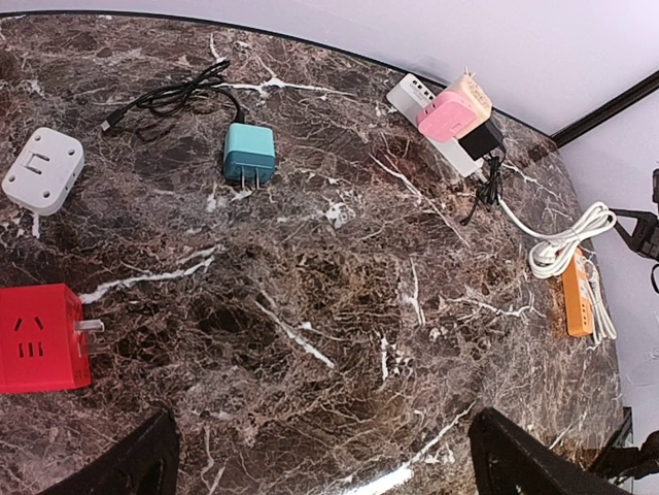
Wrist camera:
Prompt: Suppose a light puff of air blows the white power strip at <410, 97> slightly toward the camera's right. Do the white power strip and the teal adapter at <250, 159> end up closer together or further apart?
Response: further apart

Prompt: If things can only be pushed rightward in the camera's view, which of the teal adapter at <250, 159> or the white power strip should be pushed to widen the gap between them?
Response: the white power strip

